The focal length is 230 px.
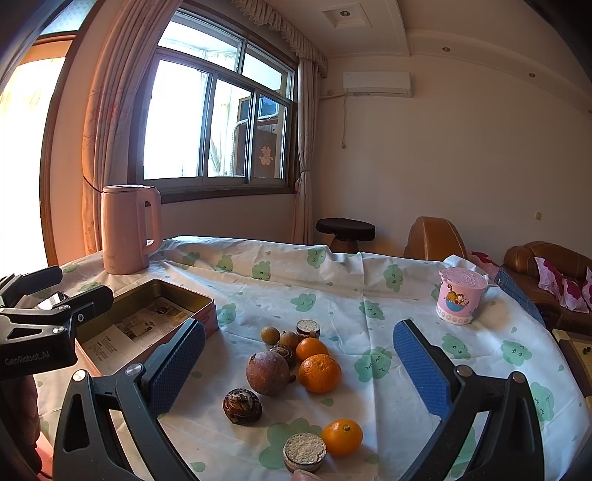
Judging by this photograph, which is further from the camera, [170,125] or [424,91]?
[424,91]

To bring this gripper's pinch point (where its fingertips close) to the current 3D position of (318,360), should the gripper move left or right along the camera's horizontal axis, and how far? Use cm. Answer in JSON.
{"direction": "right", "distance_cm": 2.1}

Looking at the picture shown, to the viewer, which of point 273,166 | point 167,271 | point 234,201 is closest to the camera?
point 167,271

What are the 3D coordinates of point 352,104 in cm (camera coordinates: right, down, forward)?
(64.1, -177.3, 220.1)

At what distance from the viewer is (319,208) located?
2701 mm

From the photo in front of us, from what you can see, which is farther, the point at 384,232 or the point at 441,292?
the point at 384,232

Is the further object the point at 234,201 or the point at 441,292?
the point at 234,201

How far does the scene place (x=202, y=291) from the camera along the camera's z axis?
40.3cm

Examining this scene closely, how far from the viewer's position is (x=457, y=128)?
1718 mm

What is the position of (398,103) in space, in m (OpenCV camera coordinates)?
(1.123, -1.703, 1.956)

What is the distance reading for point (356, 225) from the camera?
2149mm

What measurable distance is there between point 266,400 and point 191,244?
1.481 ft

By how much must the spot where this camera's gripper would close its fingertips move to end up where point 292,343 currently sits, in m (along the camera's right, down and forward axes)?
(-0.009, 0.076, 0.145)

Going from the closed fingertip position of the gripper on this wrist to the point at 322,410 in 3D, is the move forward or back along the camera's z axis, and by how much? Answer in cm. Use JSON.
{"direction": "forward", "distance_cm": 6.3}

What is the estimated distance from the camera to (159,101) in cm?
99.9

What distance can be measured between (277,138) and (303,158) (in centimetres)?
36.1

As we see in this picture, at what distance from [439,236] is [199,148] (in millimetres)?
1724

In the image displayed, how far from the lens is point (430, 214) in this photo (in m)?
2.130

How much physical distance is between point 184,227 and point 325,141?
1.949 m

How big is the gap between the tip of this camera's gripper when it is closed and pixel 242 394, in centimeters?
12.6

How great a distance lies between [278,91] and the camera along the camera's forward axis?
2.079 m

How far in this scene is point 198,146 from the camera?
1409 millimetres

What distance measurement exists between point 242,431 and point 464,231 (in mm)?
2622

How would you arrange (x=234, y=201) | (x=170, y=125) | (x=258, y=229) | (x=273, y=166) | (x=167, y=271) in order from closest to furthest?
(x=167, y=271), (x=170, y=125), (x=234, y=201), (x=258, y=229), (x=273, y=166)

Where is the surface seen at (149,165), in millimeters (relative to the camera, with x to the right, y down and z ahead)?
(-922, -551, 1108)

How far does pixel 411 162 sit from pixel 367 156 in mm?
509

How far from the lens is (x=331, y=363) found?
8.68 inches
